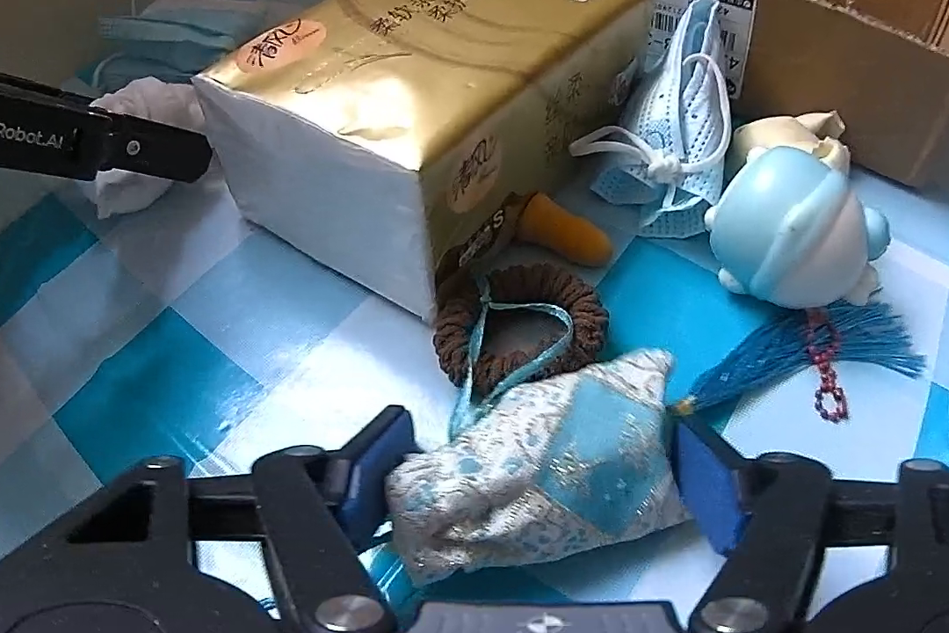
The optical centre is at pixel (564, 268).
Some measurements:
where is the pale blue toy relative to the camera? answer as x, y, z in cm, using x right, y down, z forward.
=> [6.7, -0.8, 16.7]
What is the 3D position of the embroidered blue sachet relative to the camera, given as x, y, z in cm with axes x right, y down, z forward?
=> [-0.2, 4.2, 12.6]
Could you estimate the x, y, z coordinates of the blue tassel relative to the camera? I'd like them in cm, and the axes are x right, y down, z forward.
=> [8.2, 2.4, 18.3]
